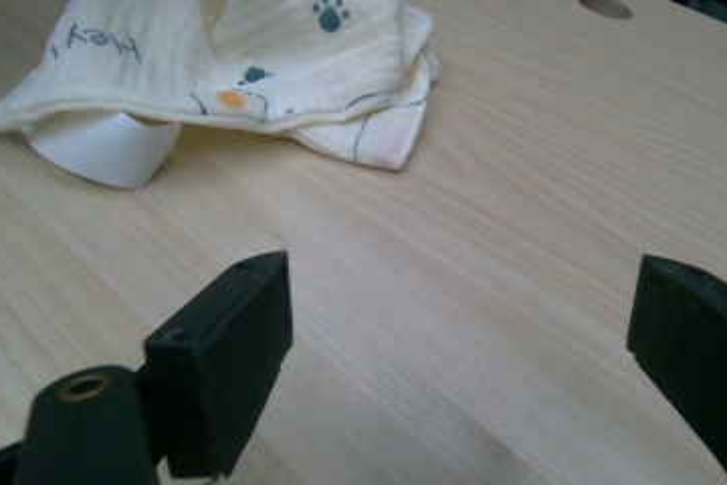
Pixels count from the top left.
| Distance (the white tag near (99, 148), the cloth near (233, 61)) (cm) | 7.1 |
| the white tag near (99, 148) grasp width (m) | 0.026 |
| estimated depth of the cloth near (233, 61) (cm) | 19.7 |
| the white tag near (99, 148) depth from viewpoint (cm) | 15.4 |
